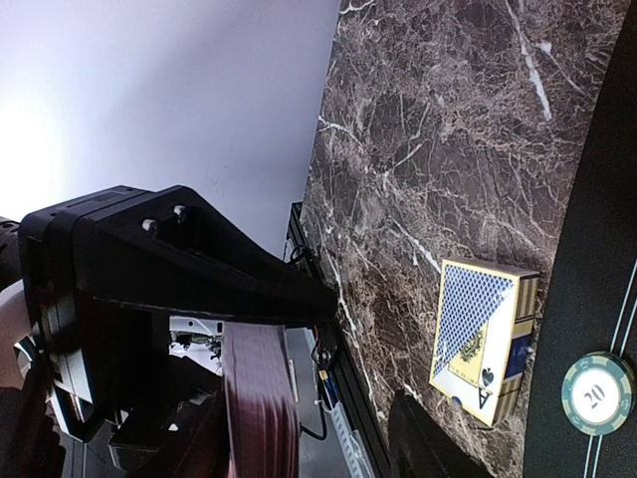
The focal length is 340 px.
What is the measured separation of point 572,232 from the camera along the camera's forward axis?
0.13m

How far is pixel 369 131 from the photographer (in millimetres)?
342

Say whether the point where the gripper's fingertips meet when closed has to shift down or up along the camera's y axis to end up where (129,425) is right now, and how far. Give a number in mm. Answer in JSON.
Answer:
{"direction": "down", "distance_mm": 24}

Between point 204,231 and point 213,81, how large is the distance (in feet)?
1.37

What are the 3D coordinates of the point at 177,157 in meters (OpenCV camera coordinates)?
(-0.215, -0.133, 0.519)

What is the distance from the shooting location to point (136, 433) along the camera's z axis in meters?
0.11

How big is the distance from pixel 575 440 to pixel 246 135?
0.55 m

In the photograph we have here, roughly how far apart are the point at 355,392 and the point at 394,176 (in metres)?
0.26

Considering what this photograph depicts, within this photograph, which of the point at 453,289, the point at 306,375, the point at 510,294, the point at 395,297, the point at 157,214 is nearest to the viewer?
the point at 157,214

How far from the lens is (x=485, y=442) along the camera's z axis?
17.9 centimetres

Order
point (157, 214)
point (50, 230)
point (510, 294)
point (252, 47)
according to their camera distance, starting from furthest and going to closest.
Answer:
point (252, 47), point (510, 294), point (157, 214), point (50, 230)

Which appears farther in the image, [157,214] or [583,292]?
[583,292]

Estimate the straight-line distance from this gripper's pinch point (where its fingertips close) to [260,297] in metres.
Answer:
0.04

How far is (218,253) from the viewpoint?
12.7cm

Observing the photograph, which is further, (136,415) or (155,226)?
(136,415)

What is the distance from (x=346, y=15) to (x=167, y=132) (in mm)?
319

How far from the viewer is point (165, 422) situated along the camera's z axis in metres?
0.12

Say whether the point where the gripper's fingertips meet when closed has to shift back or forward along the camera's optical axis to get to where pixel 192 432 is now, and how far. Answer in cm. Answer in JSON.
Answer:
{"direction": "back", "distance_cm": 2.9}

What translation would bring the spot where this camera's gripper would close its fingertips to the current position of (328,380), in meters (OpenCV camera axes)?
(0.028, 0.153, 0.372)

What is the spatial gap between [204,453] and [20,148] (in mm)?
615

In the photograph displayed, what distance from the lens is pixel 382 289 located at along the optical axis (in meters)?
0.33

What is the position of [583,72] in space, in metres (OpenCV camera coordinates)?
(0.134, -0.081, 0.115)

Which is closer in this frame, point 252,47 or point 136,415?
point 136,415

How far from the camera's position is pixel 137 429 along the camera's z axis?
0.366 ft

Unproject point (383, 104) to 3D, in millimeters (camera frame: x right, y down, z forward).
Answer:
(73, -132, 309)

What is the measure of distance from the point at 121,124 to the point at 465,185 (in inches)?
19.24

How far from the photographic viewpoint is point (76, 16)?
1.100 ft
